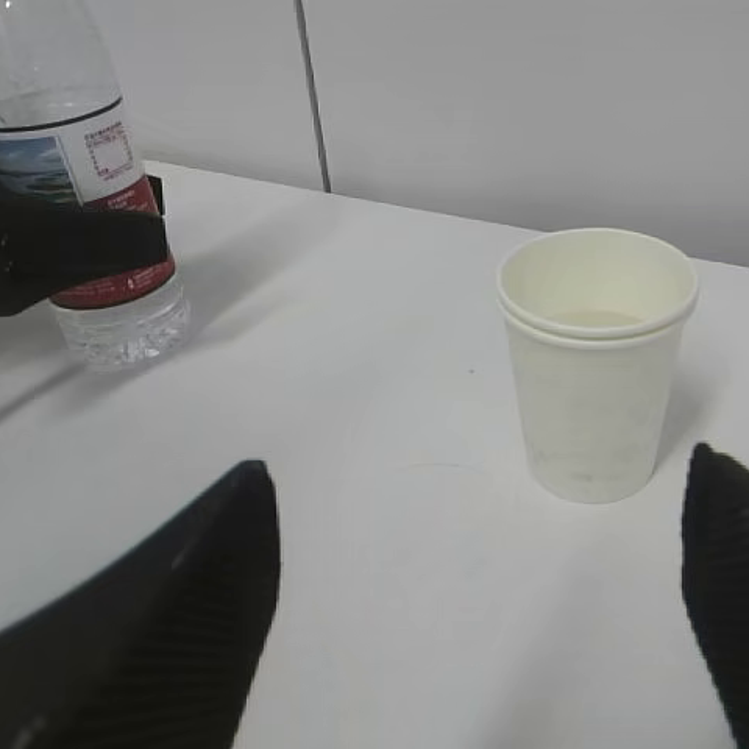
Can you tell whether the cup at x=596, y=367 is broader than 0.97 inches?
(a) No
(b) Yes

(b) Yes

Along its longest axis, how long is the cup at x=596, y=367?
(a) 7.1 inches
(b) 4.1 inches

(b) 4.1 inches

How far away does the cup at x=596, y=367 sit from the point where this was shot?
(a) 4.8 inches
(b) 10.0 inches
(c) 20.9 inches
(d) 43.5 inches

(b) 10.0 inches

